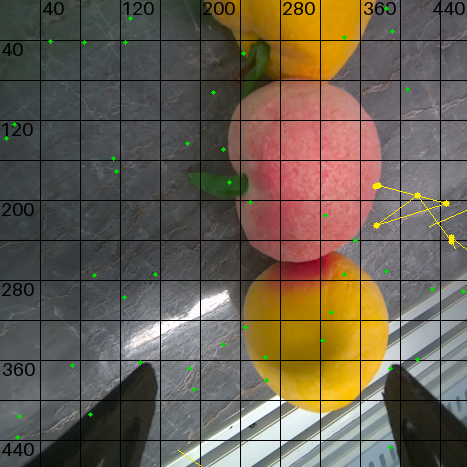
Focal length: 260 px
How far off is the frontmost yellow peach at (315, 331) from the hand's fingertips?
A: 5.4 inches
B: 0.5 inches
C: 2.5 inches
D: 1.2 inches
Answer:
D
